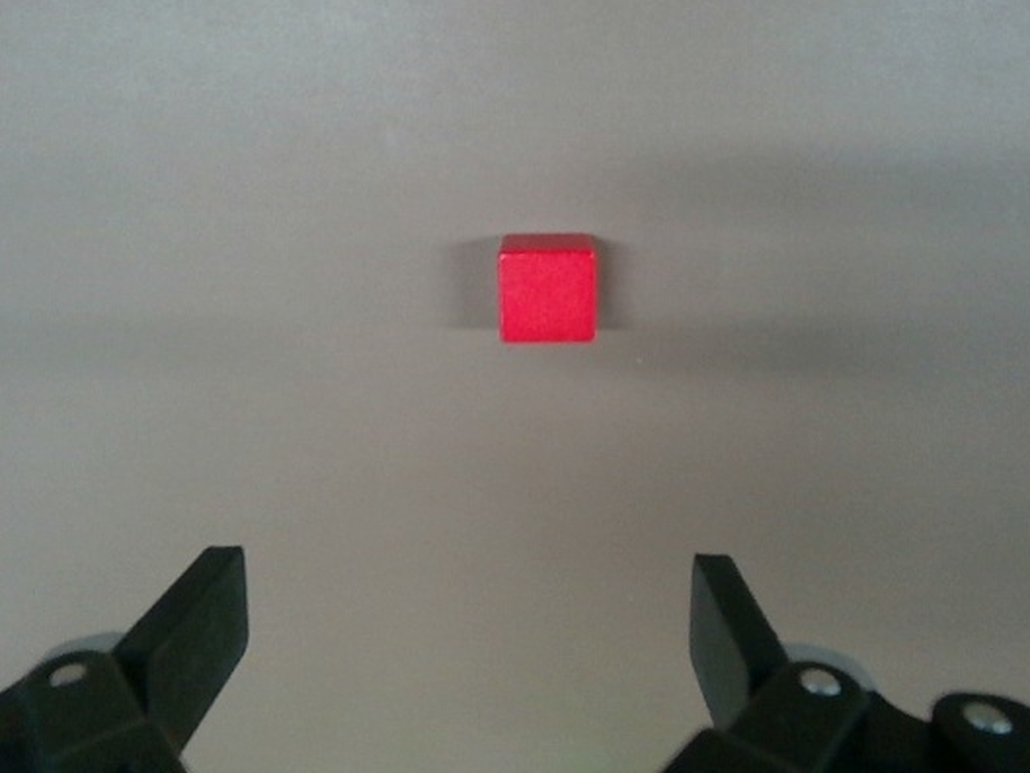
The red block located at (547, 270): how wide?
a. 33mm
b. 49mm
b. 49mm

Tell me how far into the scene the red block located at (547, 270) sits, measured from the camera.
a. 253mm
b. 597mm
c. 389mm
d. 165mm
c. 389mm

